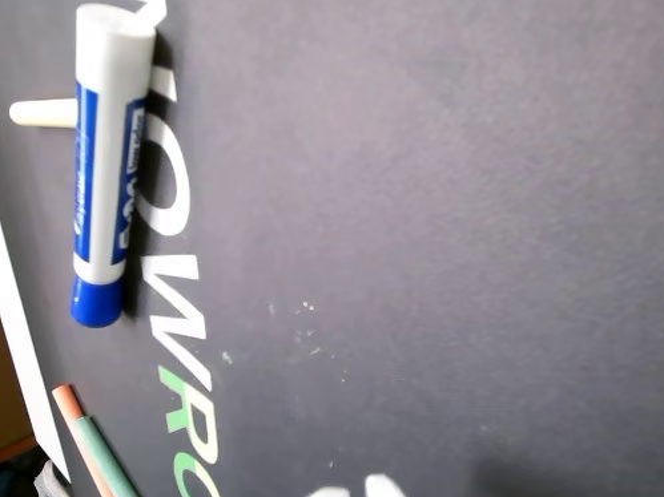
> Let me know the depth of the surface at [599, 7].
63 mm.
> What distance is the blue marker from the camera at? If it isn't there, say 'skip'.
142 mm.
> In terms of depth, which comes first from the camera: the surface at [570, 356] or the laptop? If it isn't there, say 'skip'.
skip
